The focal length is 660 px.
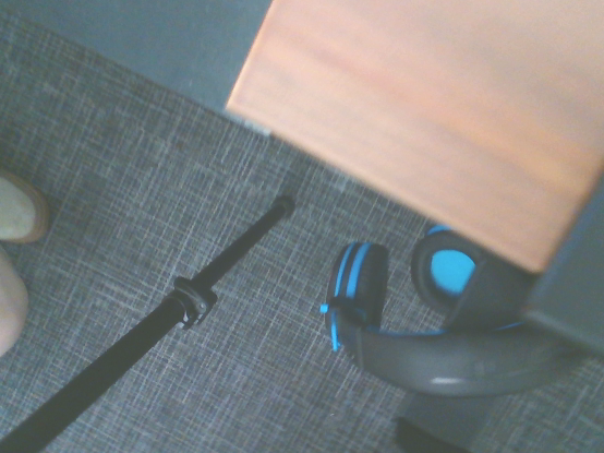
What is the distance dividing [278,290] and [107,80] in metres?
0.396

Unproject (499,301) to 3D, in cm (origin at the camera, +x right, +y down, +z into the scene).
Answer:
(8.9, 3.4, 30.0)

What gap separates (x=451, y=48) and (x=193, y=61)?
33.8 cm

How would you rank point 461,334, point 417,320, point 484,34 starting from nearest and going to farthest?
point 484,34 < point 461,334 < point 417,320

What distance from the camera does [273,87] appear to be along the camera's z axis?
202 mm

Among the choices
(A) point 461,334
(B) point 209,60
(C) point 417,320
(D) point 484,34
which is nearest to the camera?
(D) point 484,34

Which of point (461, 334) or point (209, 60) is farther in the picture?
point (209, 60)

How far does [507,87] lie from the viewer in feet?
0.633

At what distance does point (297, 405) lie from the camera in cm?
98.2

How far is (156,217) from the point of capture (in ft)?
3.201

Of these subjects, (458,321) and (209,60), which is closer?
(458,321)

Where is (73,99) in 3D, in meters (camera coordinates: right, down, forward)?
(-0.336, -0.187, 0.976)

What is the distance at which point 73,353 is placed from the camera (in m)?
1.021

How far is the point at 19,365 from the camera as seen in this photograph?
1.038 meters

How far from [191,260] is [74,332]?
0.215 metres

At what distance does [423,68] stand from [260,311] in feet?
2.626

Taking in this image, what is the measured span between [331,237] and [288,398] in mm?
249

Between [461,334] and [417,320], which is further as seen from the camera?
[417,320]

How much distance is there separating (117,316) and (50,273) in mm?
119

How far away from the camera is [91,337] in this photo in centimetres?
101.4

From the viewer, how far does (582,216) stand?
0.195 meters

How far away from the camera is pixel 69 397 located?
1.482 ft

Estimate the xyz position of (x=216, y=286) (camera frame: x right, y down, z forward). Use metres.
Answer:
(-0.126, 0.088, 0.974)
